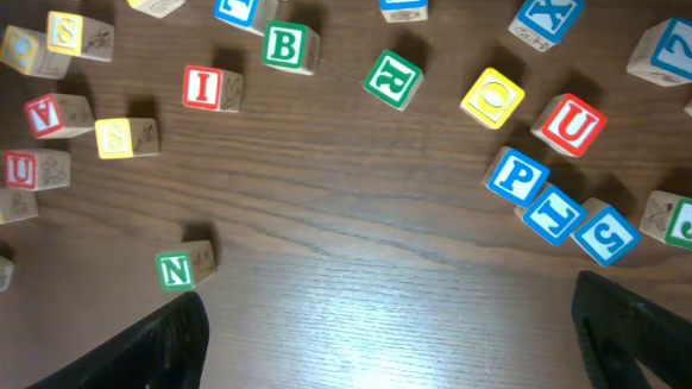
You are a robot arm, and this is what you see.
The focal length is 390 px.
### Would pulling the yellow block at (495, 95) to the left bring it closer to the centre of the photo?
Yes.

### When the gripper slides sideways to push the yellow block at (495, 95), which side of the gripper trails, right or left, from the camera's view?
Left.

